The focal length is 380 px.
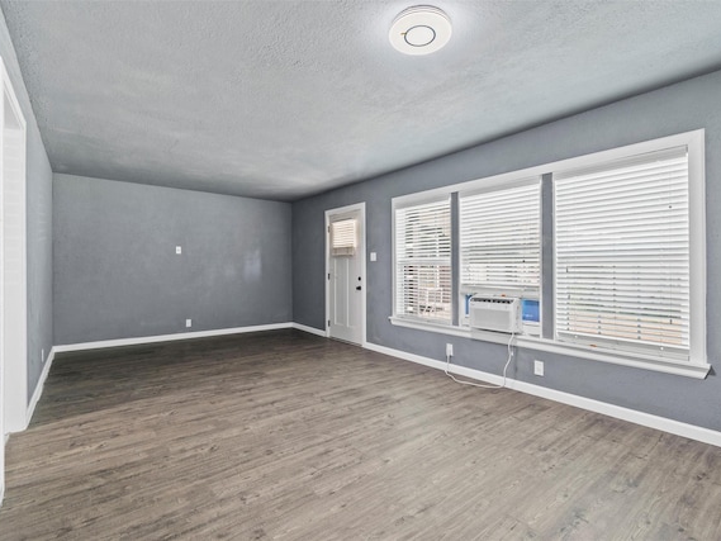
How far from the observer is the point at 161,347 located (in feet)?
18.8

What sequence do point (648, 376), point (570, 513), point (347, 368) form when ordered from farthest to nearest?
point (347, 368) > point (648, 376) > point (570, 513)

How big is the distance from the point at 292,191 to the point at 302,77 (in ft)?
12.9

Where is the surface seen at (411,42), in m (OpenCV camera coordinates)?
(0.29, -1.28, 2.15)

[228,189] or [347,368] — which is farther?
[228,189]

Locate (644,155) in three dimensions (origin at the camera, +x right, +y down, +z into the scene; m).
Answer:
(2.14, -0.87, 2.81)

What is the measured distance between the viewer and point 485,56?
7.69ft

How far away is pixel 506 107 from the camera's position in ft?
10.1

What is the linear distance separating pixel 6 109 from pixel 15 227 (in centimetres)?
80

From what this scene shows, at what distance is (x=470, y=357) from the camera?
4104 millimetres

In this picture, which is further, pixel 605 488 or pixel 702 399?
pixel 702 399

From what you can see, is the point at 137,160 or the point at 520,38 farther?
the point at 137,160

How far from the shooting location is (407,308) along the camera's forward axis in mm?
4954

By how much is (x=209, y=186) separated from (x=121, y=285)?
1992mm

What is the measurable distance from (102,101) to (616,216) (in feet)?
13.6

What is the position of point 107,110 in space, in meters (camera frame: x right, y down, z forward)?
(-2.08, -1.32, 3.24)

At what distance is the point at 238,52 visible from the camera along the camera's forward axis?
7.68ft

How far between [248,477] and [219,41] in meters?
2.51

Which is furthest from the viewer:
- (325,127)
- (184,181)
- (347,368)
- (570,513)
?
(184,181)

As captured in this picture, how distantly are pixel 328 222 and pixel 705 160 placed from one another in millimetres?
4867

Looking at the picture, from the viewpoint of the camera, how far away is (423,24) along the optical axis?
199cm

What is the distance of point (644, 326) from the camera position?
9.27 feet

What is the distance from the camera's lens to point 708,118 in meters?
2.53
